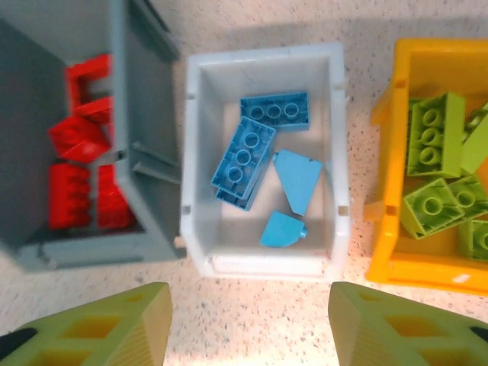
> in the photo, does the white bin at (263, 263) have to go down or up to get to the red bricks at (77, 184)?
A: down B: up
B: up
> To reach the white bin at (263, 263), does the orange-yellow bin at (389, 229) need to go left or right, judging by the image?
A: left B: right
A: left
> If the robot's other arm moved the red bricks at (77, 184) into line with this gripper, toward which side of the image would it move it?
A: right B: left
A: right
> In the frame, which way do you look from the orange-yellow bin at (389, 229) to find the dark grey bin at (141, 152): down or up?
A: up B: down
A: up
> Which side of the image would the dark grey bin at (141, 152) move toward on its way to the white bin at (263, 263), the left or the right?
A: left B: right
B: right
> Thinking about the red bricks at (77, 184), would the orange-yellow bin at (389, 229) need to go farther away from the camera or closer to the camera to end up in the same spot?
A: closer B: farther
B: farther
